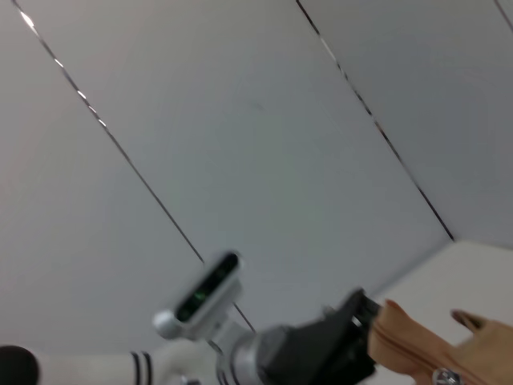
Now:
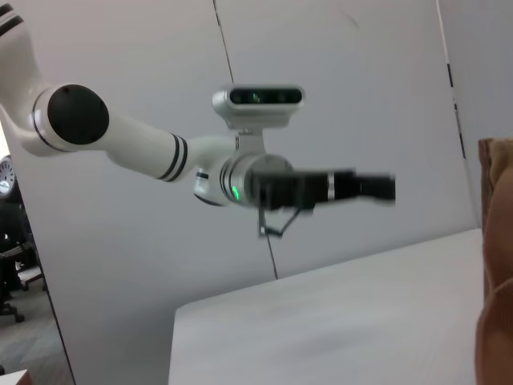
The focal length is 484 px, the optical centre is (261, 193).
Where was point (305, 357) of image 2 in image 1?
out of view
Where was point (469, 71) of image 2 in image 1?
[391, 113]
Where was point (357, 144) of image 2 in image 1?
[314, 223]
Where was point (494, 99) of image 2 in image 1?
[425, 132]
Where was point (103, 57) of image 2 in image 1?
[39, 251]
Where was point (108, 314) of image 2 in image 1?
out of view
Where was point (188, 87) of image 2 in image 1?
[132, 242]
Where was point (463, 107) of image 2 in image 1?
[400, 147]
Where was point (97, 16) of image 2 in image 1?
[18, 215]
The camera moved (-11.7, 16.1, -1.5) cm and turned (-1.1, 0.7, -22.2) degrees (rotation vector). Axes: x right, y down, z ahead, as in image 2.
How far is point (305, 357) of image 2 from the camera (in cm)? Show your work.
Match in image 1: out of view, so can't triangulate
Depth by eye ≈ 55.7 cm
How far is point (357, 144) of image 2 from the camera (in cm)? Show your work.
Match in image 1: (314, 223)
Lens distortion: small
Corrected for the turn = (314, 223) rotated by (1.1, -0.7, 22.2) degrees = (295, 231)
Shift in y = 231 − 144 = 87 px
Pixels from centre = 231 − 193 = 38 px
Depth = (focal length × move down − pixels from centre × move ahead) ÷ shift = (484 × 16.1 − 38 × (-1.5)) ÷ 87 = (7792.4 − (-57)) ÷ 87 = 7849.4 ÷ 87 = 90.2 cm
